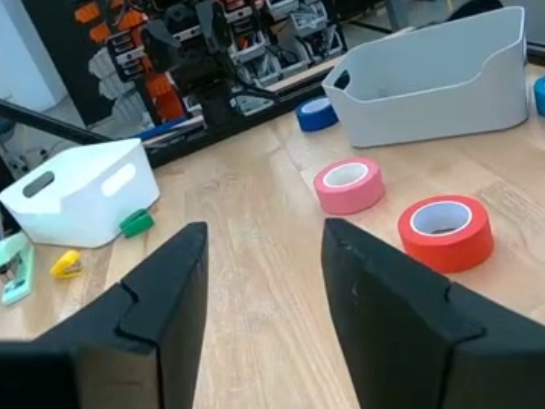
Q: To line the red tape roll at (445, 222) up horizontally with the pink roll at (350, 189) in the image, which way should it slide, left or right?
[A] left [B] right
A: A
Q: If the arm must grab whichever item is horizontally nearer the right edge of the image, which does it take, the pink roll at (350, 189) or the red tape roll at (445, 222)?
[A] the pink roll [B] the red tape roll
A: B
